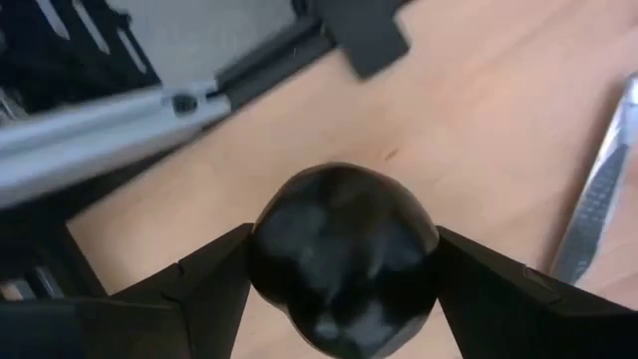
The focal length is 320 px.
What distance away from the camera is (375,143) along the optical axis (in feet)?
0.475

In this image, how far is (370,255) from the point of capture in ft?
0.255

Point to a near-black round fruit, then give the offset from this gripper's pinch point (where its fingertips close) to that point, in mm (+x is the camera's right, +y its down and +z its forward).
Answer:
(343, 253), offset (-4, -1, -31)

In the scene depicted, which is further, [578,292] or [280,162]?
[280,162]

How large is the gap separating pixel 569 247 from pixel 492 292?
9.7 cm

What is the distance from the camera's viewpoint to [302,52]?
0.468 ft

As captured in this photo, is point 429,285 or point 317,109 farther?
point 317,109

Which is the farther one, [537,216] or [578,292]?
[537,216]

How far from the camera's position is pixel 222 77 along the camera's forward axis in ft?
0.485

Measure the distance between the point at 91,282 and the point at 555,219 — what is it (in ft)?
0.735

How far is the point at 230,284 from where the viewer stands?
3.19 inches

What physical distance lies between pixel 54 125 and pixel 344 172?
0.105 m

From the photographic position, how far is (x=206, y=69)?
0.491 feet

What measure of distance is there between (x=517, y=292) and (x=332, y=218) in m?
0.042

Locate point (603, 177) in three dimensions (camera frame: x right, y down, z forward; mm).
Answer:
(121, -2, 134)

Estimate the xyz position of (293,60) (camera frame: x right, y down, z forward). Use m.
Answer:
(-0.010, -0.054, 0.144)

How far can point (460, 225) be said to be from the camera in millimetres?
144

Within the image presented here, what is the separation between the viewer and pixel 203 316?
6.7 centimetres
